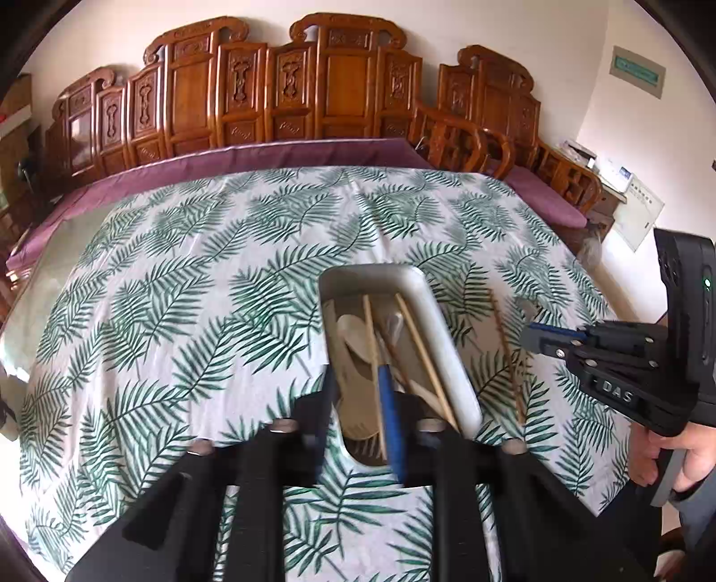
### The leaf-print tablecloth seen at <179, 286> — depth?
I'd estimate 0.322m.

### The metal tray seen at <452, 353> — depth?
I'd estimate 0.248m.

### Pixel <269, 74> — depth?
I'd estimate 0.818m.

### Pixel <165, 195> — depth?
I'd estimate 0.475m.

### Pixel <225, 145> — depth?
I'd estimate 0.976m.

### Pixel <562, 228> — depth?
I'd estimate 0.931m.

